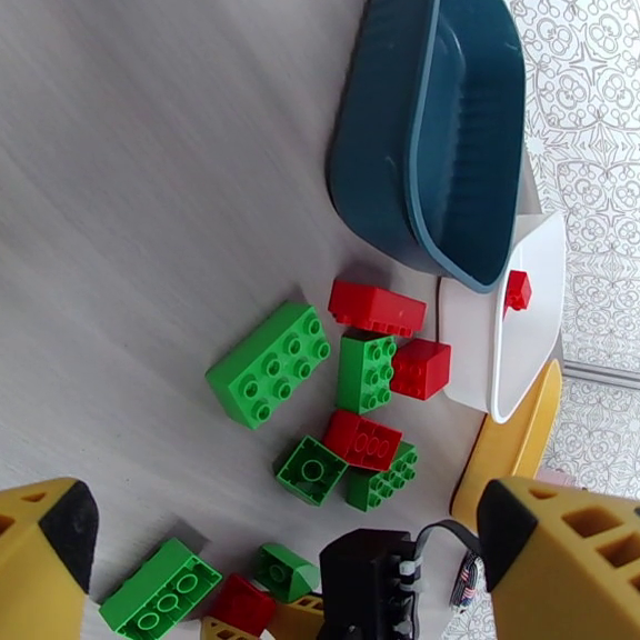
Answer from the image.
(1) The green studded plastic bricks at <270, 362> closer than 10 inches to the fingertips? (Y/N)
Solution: Y.
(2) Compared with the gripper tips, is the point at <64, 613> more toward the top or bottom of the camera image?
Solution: Bottom.
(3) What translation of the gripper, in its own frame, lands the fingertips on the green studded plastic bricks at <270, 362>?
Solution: Left: 0.2 centimeters, then down: 4.8 centimeters, then forward: 12.4 centimeters.
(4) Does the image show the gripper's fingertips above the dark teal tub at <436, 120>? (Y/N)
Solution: N.
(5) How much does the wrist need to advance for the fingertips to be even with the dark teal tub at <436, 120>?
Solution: 30.9 centimeters.
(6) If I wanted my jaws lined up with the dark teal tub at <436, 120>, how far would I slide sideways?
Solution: Right: 13.2 centimeters.
